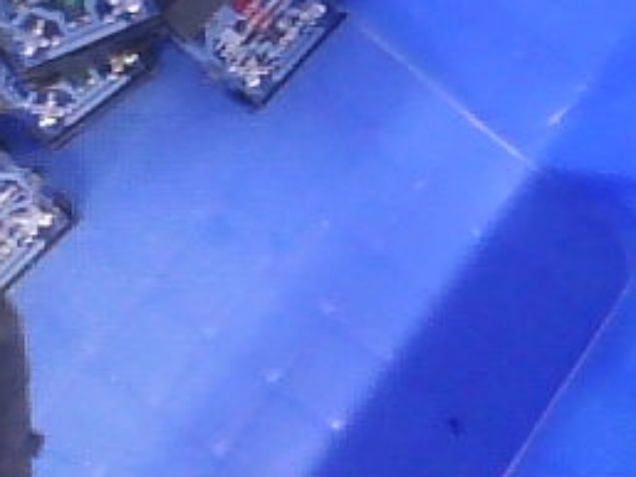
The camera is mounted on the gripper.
(1) What distance is the spot at (486,416) from the camera at, in cm?
Solution: 33.1 centimetres
(2) Tell me the distance from the viewpoint to the spot at (204,268). Answer in cm.
Solution: 32.6 centimetres
(3) The spot at (184,421) — depth, in cm?
Solution: 32.5 centimetres
(4) Please report the distance between the lens and the spot at (451,159). Answer in cm.
Solution: 33.3 centimetres
(5) Range to the spot at (565,475), in cm?
Solution: 30.0 centimetres
(6) Need depth of the spot at (508,102) from the camera. Answer in cm.
Solution: 31.0 centimetres
